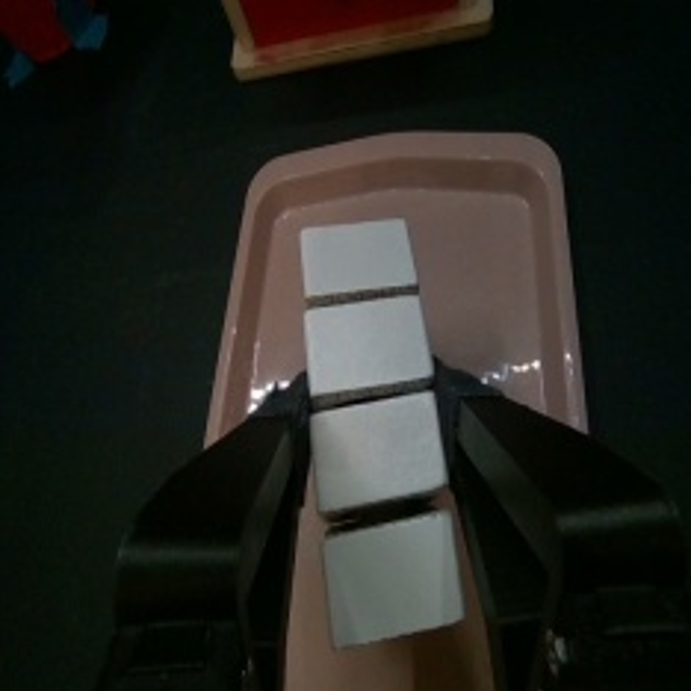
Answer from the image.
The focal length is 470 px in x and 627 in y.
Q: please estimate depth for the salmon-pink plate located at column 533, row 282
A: 19.8 cm
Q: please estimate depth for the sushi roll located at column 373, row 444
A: 12.2 cm
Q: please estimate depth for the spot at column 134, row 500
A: 20.4 cm
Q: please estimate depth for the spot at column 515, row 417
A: 10.3 cm
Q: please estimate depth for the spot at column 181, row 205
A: 25.1 cm
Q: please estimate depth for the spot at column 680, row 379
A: 17.4 cm
